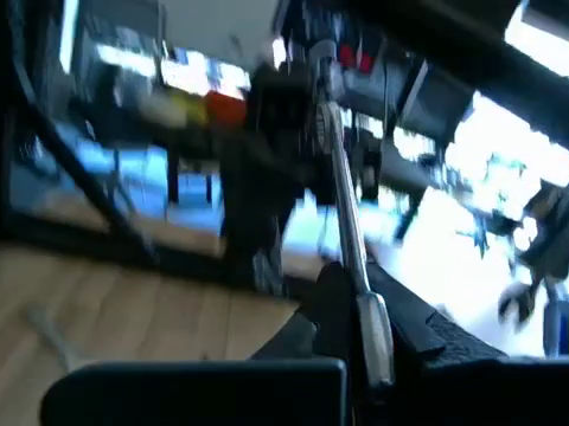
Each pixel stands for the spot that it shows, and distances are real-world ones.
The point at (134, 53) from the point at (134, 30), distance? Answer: 13 cm
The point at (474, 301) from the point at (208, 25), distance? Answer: 236 cm
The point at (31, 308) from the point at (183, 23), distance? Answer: 246 cm
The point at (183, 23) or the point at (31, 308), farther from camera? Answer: The point at (183, 23)
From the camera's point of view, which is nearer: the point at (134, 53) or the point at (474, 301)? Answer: The point at (474, 301)
